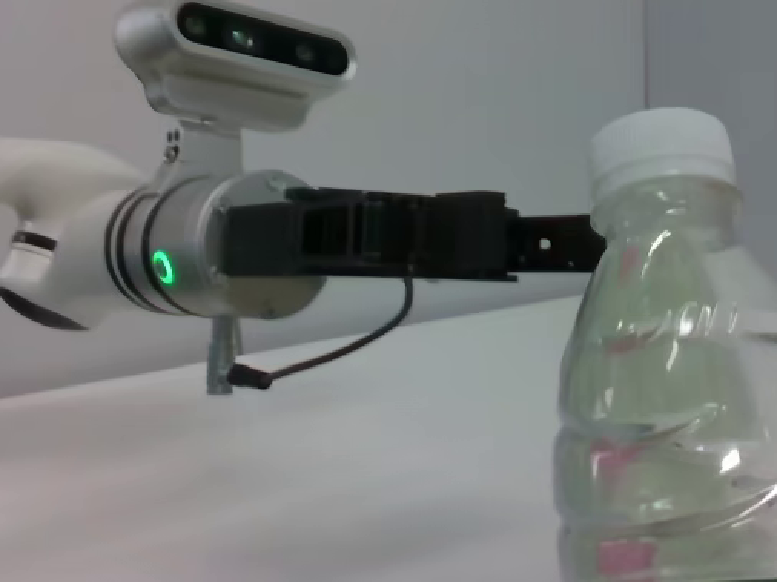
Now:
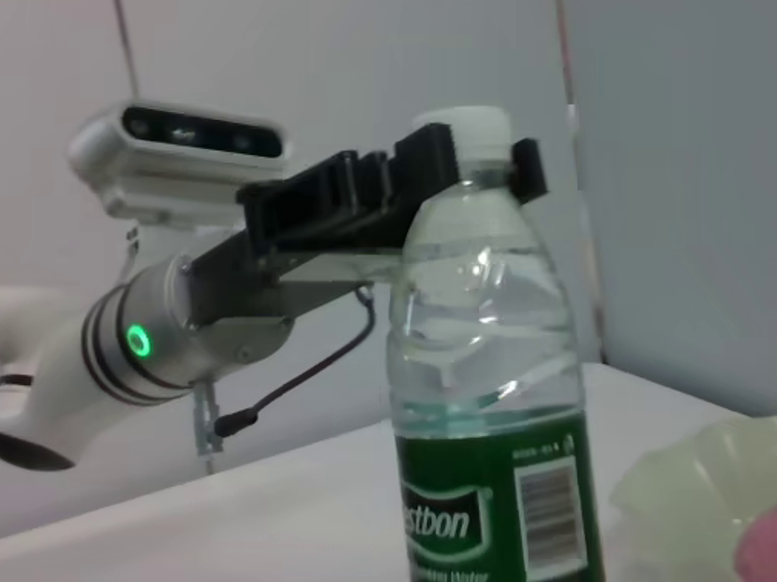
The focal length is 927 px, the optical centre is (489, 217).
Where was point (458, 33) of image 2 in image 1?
out of view
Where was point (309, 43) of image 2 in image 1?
out of view
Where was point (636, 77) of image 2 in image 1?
out of view
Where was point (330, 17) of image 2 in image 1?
out of view
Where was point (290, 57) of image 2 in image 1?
out of view
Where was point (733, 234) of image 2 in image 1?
out of view
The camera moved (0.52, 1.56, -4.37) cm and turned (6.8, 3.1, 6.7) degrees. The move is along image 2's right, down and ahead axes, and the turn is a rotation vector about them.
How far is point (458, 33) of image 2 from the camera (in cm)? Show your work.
Match in image 1: out of view, so can't triangulate
Depth: about 89.1 cm
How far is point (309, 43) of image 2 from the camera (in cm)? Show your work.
Match in image 1: out of view, so can't triangulate
Depth: about 82.9 cm
